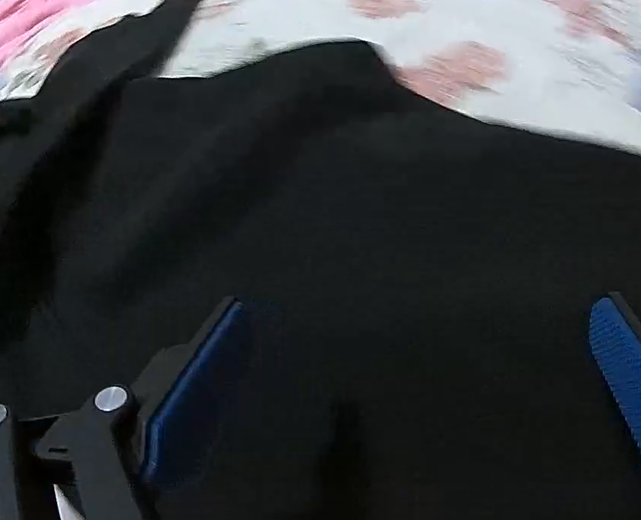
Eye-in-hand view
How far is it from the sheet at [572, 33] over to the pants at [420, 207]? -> 9.3 inches
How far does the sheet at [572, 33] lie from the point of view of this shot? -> 12.0 inches
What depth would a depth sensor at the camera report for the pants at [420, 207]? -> 8.5 inches
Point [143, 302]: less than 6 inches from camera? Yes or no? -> no
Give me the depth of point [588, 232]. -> 7.2 inches
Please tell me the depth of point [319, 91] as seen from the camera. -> 10.5 inches
